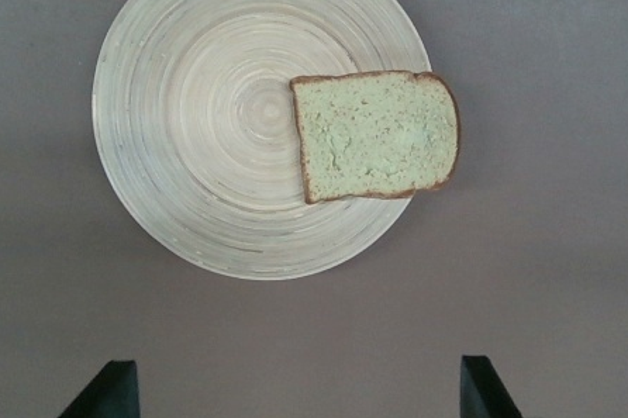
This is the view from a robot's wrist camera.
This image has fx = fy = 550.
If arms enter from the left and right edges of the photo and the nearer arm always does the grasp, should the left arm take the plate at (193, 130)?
Yes.

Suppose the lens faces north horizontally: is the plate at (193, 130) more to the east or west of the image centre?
West.

